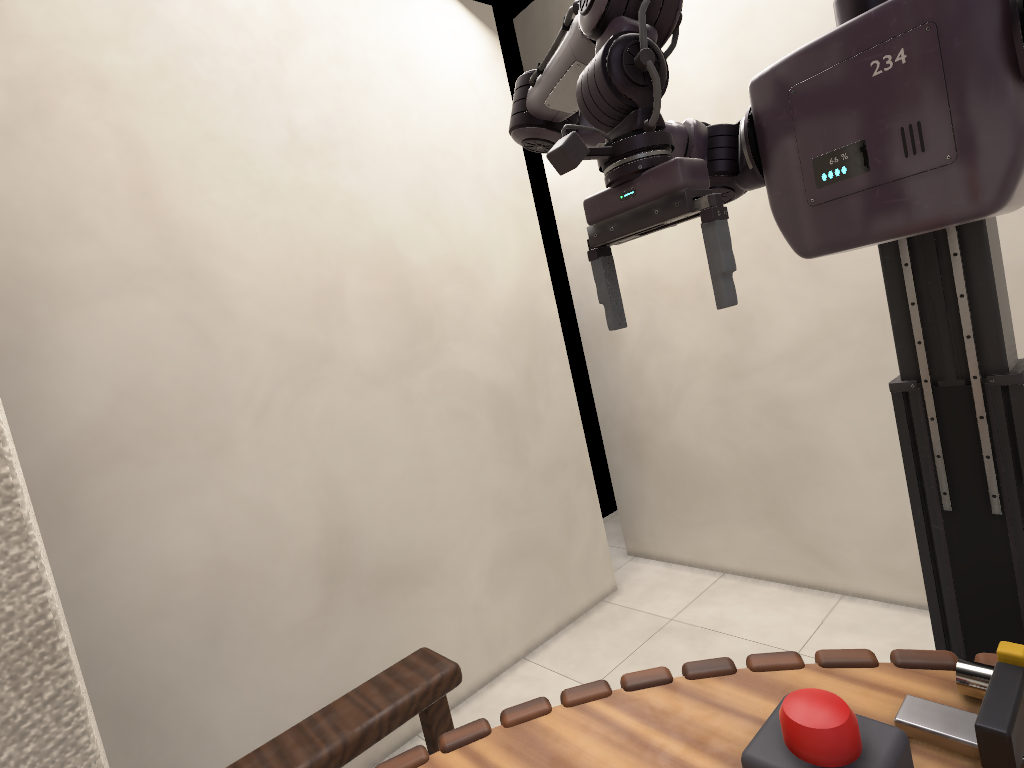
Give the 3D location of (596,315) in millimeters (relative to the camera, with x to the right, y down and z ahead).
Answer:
(376, -305, 2521)

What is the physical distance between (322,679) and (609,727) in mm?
1302

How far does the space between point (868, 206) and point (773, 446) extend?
1.498m

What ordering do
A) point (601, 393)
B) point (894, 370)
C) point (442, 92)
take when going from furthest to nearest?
point (601, 393), point (442, 92), point (894, 370)

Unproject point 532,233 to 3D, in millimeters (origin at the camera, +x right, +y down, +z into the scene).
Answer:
(81, -595, 2238)

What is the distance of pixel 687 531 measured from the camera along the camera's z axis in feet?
7.903

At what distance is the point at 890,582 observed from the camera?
1852 millimetres

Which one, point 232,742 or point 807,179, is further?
point 232,742

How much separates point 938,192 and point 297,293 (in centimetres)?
146.7

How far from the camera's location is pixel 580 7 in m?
0.524

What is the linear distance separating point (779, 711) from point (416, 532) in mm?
1474

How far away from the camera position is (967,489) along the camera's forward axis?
860 millimetres

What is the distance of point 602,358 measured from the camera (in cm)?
254.9

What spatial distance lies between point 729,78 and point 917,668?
1900 millimetres

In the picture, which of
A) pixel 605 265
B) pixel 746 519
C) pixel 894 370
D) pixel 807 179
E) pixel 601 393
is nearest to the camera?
pixel 605 265

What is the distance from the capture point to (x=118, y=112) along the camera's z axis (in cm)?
137.4

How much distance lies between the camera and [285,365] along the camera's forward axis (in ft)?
5.180

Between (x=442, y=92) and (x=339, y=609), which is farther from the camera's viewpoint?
(x=442, y=92)

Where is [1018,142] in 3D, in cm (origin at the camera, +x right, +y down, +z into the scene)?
(54.7, -26.1, 61.1)

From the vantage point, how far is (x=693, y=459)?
230.9 centimetres

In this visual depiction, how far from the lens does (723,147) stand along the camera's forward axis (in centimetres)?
85.5

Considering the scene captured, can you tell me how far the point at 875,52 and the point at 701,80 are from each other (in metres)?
1.463

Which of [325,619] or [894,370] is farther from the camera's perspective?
[894,370]
